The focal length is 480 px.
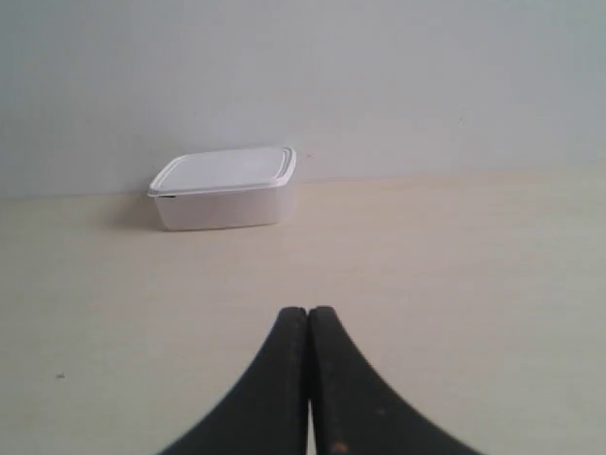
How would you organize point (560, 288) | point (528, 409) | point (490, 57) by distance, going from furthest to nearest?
1. point (490, 57)
2. point (560, 288)
3. point (528, 409)

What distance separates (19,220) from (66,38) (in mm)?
280

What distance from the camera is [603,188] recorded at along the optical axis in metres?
0.596

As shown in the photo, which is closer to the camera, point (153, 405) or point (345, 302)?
point (153, 405)

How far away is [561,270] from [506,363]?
143 mm

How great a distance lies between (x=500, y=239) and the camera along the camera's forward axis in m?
0.525

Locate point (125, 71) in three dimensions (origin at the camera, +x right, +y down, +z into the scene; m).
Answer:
(-0.250, -0.221, 0.669)

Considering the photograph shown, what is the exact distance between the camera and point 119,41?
64.7cm

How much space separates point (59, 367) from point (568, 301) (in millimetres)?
455

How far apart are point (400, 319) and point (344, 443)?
38.2 centimetres

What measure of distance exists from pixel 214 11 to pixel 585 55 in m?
0.463

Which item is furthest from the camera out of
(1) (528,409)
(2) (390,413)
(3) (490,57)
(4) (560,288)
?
(3) (490,57)

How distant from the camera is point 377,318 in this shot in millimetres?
437

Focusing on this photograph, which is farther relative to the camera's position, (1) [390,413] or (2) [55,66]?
(2) [55,66]

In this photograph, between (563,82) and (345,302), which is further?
(563,82)

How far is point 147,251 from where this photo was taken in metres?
0.597

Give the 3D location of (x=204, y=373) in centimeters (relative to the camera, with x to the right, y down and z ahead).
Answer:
(-8.2, 12.2, 40.6)

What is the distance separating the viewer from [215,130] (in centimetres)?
69.8

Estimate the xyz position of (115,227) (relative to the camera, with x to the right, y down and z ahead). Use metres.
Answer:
(-0.260, 0.000, 0.665)

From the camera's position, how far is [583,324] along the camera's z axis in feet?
1.316

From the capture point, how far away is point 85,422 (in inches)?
14.82

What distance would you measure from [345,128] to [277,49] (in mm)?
140

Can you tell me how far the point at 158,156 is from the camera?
0.736m
